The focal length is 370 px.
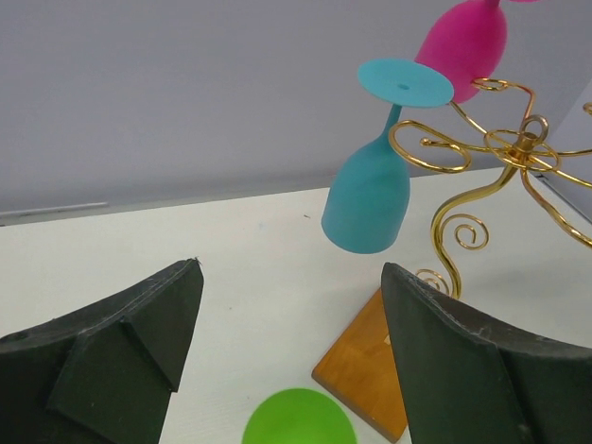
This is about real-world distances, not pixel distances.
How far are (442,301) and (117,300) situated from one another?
88 mm

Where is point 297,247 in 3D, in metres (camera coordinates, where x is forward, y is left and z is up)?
(0.610, -0.003, -0.043)

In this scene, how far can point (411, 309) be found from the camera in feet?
0.352

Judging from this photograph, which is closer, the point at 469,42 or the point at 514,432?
the point at 514,432

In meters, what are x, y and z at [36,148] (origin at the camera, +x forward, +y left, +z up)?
(0.557, 0.389, 0.110)

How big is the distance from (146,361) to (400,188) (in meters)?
0.282

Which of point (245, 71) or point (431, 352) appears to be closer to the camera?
point (431, 352)

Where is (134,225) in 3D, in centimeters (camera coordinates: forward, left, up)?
(61.4, 26.6, -0.6)

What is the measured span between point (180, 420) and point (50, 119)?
17.63 inches

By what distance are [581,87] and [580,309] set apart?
505 millimetres

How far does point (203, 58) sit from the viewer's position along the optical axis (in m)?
0.532

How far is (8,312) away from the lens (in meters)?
0.479

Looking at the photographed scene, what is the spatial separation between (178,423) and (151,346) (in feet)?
1.200

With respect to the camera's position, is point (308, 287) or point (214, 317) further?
point (308, 287)

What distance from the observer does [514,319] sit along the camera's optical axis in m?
0.529

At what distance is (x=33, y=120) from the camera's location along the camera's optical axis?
1.725 ft

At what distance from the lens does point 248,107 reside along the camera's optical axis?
1.997ft

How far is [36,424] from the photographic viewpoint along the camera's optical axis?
0.204 feet

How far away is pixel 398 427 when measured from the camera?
40.4 cm

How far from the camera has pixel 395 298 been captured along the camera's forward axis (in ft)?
0.411

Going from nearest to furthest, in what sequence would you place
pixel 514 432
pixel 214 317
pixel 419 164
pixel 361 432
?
pixel 514 432 → pixel 419 164 → pixel 361 432 → pixel 214 317

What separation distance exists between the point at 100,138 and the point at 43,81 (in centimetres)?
10.4

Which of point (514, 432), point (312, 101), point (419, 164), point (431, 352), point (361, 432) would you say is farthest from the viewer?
point (312, 101)
